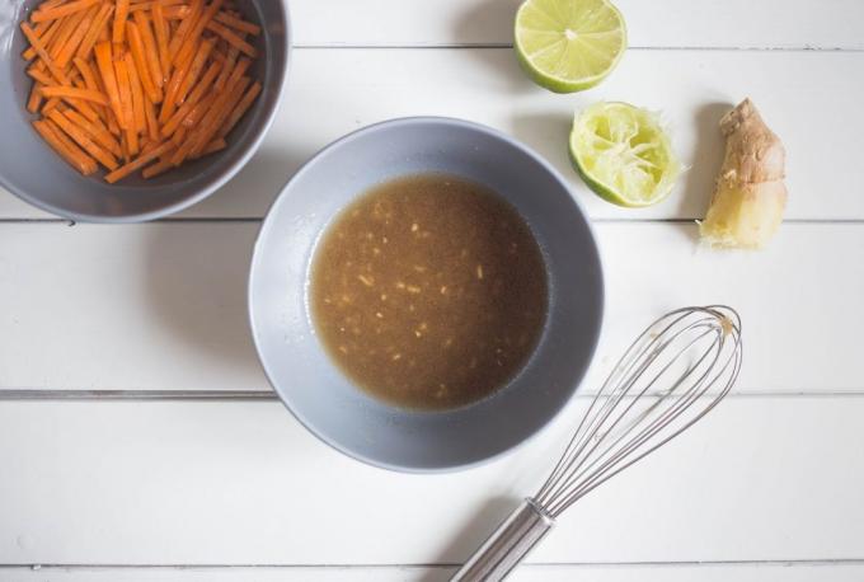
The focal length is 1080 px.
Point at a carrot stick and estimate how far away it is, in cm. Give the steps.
Pixel: (211, 122)
Endpoints: (175, 164), (247, 78)
Apparent span = √((247 - 175)² + (164 - 78)²) = 112 px
Actual span ≈ 4.9 cm
Distance from the camera = focal length · actual span / apparent span = 1080 · 4.9 / 112 = 47.2 cm
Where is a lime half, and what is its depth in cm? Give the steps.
Pixel: (624, 154)
Endpoints: (577, 113), (667, 193)
Apparent span = √((667 - 577)² + (193 - 113)²) = 120 px
Actual span ≈ 5.4 cm
Distance from the camera = focal length · actual span / apparent span = 1080 · 5.4 / 120 = 48.6 cm
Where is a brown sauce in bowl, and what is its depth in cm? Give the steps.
Pixel: (428, 291)
Endpoints: (314, 263), (545, 317)
Apparent span = √((545 - 314)² + (317 - 263)²) = 237 px
Actual span ≈ 10.7 cm
Distance from the camera = focal length · actual span / apparent span = 1080 · 10.7 / 237 = 48.8 cm
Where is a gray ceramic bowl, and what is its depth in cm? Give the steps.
Pixel: (333, 388)
Endpoints: (303, 423), (546, 164)
Apparent span = √((546 - 303)² + (423 - 164)²) = 355 px
Actual span ≈ 15.6 cm
Distance from the camera = focal length · actual span / apparent span = 1080 · 15.6 / 355 = 47.5 cm
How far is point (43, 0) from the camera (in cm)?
47.5
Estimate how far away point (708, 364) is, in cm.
50.4
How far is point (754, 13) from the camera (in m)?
0.502
